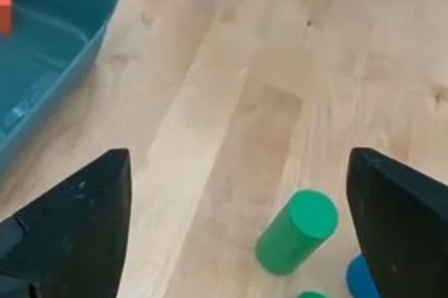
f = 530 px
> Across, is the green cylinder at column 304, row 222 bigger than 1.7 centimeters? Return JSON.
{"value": true}
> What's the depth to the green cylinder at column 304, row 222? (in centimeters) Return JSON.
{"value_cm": 28.9}
